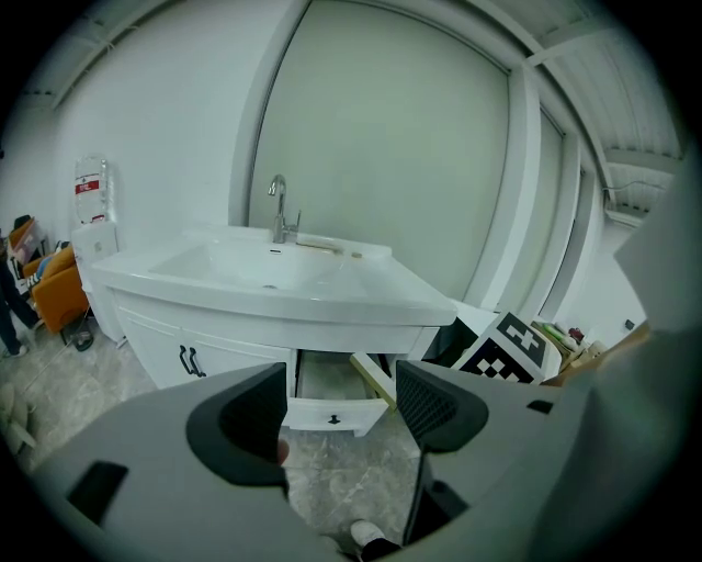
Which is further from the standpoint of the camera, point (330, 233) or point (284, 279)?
point (330, 233)

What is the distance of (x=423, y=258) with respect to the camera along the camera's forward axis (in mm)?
973

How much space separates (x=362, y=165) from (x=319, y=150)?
22.2 cm

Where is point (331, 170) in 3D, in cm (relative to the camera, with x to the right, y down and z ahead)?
(-8.5, -54.6, 72.5)

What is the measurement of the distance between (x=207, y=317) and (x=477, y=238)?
1.417 meters

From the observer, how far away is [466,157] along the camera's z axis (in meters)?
0.736

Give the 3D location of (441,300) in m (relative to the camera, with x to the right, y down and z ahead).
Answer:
(0.237, 0.049, 0.391)

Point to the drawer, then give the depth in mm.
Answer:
(336, 396), 506 mm

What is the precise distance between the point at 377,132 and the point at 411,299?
0.839 m

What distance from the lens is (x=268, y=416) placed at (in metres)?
0.066

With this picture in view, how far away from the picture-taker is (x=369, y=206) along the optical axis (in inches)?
32.22

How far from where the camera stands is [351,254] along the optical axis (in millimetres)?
732

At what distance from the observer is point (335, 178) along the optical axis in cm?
74.3

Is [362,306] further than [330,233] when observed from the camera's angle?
No

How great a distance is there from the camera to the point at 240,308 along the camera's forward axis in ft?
0.871

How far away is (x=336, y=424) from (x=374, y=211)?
944mm

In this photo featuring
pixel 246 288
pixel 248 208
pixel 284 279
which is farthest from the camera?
pixel 248 208

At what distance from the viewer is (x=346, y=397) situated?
50.8 centimetres
